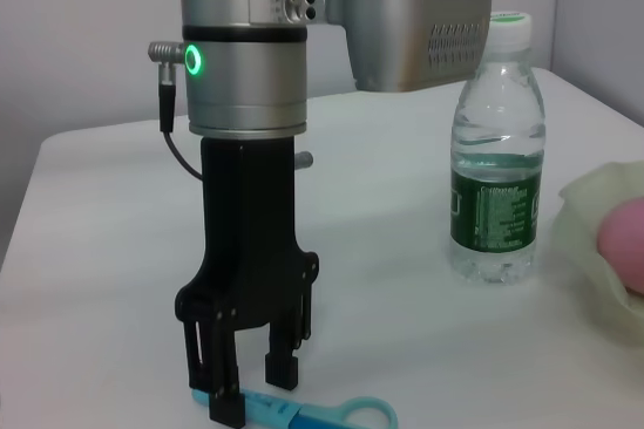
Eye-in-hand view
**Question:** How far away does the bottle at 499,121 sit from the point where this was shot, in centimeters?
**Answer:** 44.7 cm

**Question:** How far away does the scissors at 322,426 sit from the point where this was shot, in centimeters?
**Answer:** 39.1 cm

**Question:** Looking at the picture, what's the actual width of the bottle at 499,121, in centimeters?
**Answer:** 5.8 cm

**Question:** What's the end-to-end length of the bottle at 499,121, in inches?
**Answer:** 7.1 in

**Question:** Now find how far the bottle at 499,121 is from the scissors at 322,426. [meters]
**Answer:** 0.215 m

